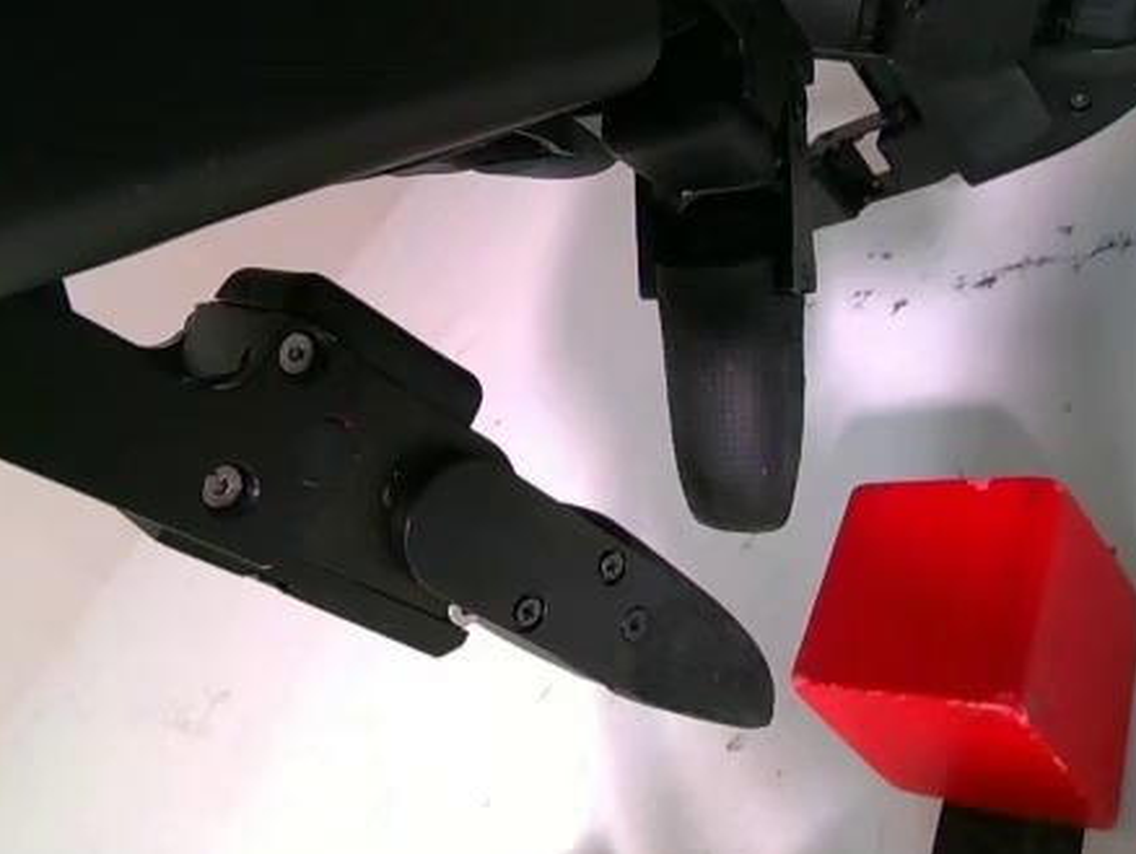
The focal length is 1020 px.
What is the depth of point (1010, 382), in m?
0.273
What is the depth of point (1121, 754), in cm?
19.8
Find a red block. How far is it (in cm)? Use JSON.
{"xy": [976, 647], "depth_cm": 17.8}
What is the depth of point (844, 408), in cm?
30.1
